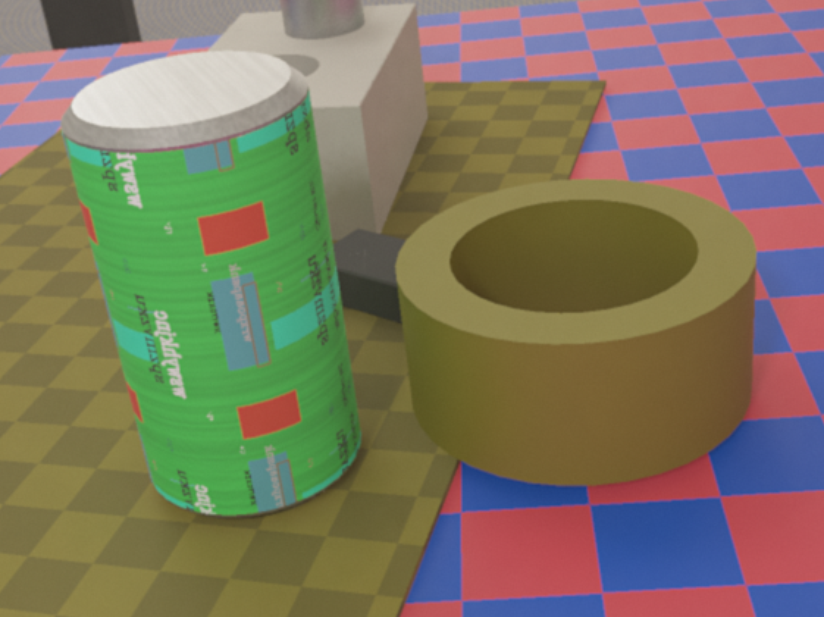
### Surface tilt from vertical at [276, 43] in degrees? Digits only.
90

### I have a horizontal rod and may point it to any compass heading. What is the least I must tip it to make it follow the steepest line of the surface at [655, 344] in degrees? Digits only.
90

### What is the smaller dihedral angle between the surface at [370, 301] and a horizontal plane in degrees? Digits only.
90

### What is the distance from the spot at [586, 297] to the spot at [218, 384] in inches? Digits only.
6

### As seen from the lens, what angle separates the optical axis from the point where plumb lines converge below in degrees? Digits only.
61

